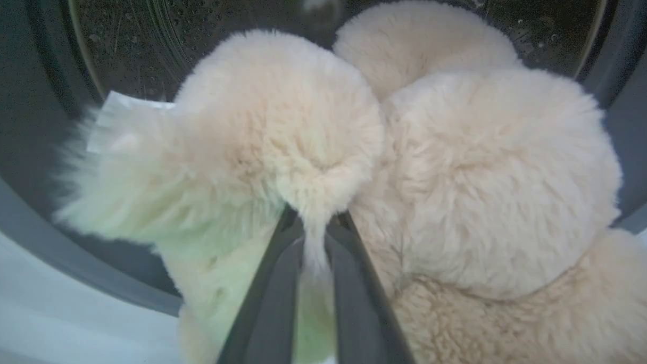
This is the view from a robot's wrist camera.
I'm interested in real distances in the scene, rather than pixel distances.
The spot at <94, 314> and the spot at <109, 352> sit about 37 mm from each other.
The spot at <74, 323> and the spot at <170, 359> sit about 75 mm from each other.
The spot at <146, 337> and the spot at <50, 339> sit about 57 mm from each other.
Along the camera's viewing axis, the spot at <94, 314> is 168 mm out.
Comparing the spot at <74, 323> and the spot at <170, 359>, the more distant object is the spot at <170, 359>.
